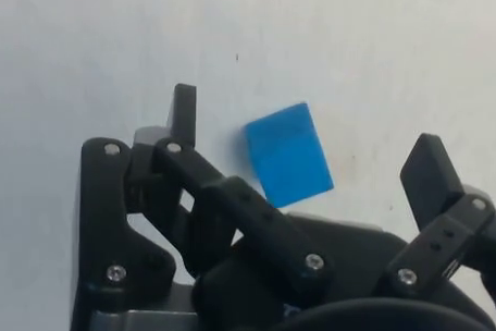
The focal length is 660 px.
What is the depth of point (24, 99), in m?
0.49
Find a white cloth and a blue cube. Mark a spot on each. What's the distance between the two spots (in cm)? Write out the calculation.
White cloth: at (38, 45), depth ≈ 46.7 cm
Blue cube: at (287, 155), depth ≈ 46.2 cm
Gap across the image ≈ 19.1 cm
Depth gap = 46.7 - 46.2 = 0.5 cm
Distance = √(gap across the image² + depth gap²) = √(19.1² + 0.5²) = 19.1 cm
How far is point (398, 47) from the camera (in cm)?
47.5
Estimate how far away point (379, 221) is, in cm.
56.2
